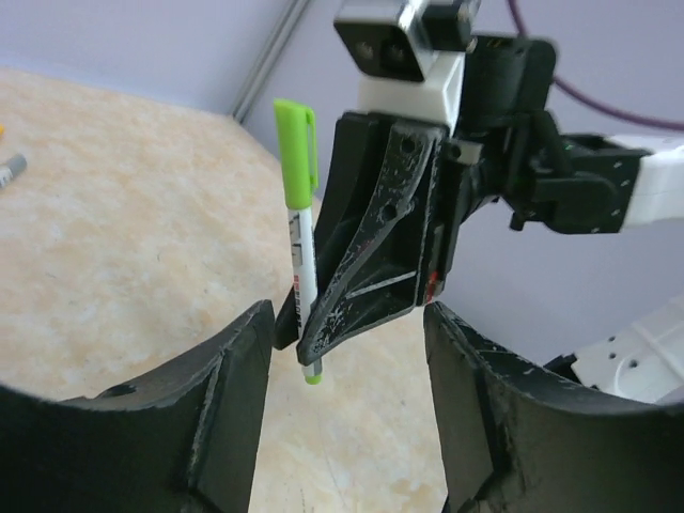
Prompt: Could you estimate how far pixel (78, 457) is from the camera? (Unit: metres)
Response: 0.049 m

Prompt: I want to know how far pixel (346, 241) is from the camera. (Unit: metres)
Response: 0.210 m

Prompt: What's the camera's distance to pixel (401, 409)? (Unit: metres)
Response: 0.463 m

Prompt: how far is it pixel (98, 120) to pixel (207, 89)
(Unit: metres)
Response: 0.314 m

Prompt: If I'm looking through this camera, how far away is pixel (98, 120)? (Unit: metres)
Response: 0.546 m

